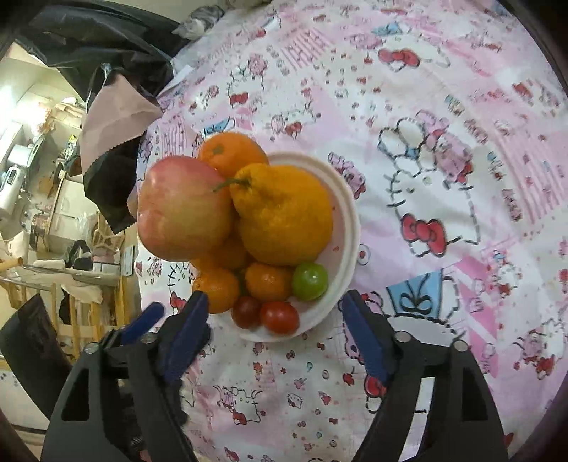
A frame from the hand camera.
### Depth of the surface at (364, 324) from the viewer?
0.081 meters.

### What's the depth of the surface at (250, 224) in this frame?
0.152 meters.

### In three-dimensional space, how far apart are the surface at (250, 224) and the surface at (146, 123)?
0.540 meters.

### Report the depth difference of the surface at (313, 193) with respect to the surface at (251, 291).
-0.030 meters.

